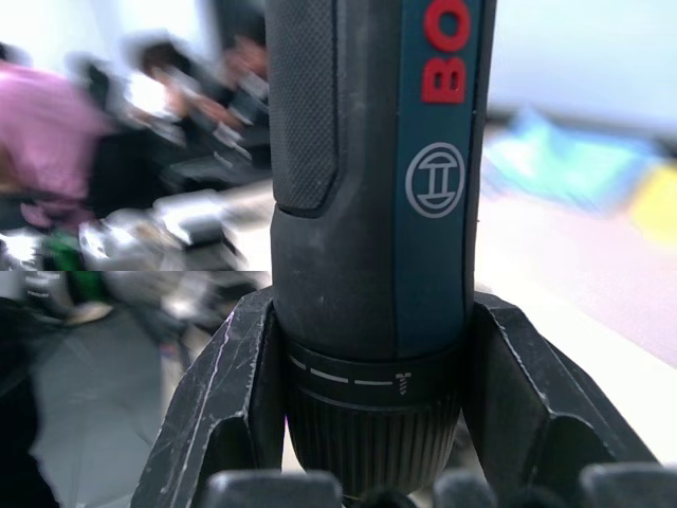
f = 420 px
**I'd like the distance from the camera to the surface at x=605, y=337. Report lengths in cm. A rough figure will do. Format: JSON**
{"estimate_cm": 34}

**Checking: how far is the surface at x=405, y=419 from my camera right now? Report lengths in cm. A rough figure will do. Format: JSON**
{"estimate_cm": 7}

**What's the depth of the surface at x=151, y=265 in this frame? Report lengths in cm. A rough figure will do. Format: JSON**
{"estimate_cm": 32}

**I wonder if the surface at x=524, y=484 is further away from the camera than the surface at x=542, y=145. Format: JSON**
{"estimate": false}

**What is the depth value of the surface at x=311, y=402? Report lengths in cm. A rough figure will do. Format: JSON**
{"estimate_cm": 8}

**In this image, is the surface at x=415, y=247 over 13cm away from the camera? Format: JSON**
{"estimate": false}

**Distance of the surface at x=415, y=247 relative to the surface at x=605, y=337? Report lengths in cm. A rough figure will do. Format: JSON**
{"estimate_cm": 36}

